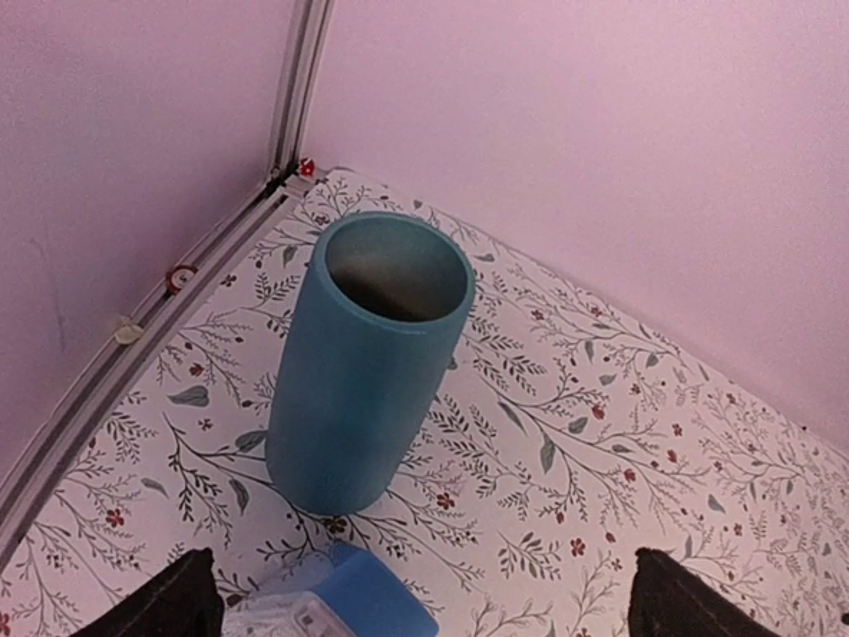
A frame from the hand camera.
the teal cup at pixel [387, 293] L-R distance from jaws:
19 mm left
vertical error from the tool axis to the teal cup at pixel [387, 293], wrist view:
3 mm up
